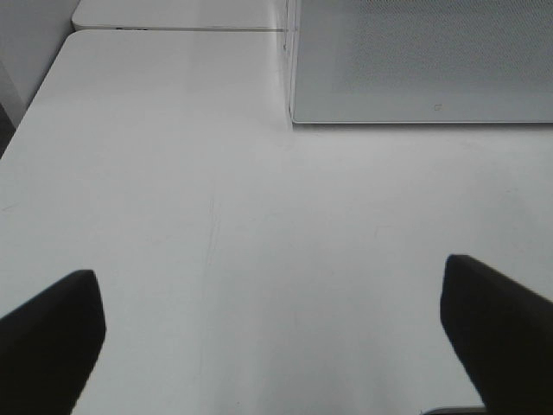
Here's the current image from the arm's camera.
(1) How far away from the fingertips is the microwave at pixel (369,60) in inches? No need to be exact.
Solution: It's 15 inches.
